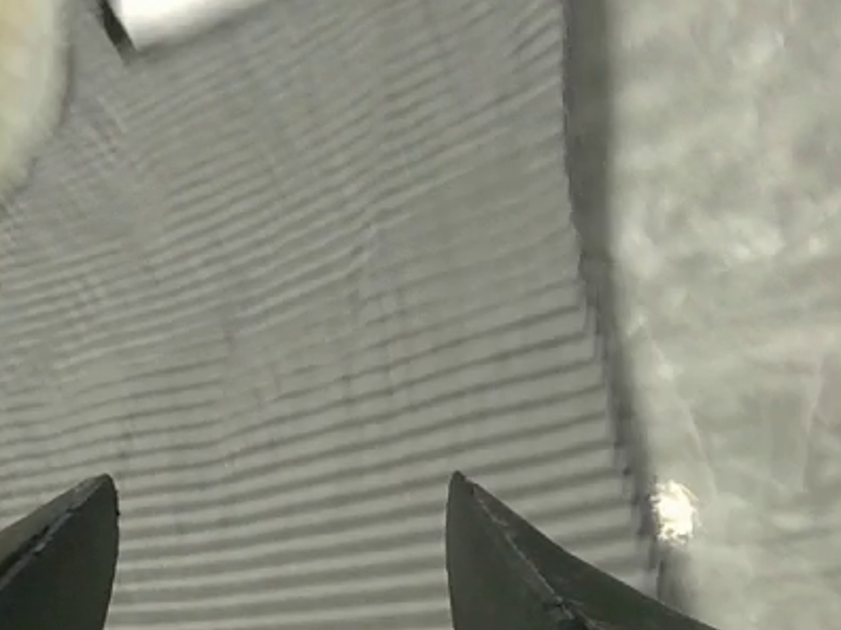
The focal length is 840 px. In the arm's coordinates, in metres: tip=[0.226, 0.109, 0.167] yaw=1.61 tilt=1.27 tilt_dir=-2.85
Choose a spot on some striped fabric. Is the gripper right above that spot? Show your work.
Striped fabric: pixel (294, 302)
Going straight down, the gripper lands at: (609, 572)
Gap right in the image ≈ -0.132 m
Gap up in the image ≈ 0.129 m
Image right, in the arm's axes = (cos(yaw), sin(yaw)) = (cos(1.61), sin(1.61)) = (-0.039, 0.999)
Image up, in the arm's axes = (-sin(yaw), cos(yaw)) = (-0.999, -0.039)
Move = gap right × image right + gap up × image up = -0.132 × (-0.039, 0.999) + 0.129 × (-0.999, -0.039) = (-0.124, -0.137) m
Target = tip + move = (0.226, 0.109) + (-0.124, -0.137) = (0.102, -0.028) m
Distance to move = √((-0.124)² + (-0.137)²) = 0.185 m
Lined up (within 0.02 m)? 0.185 ≥ 0.02, so no
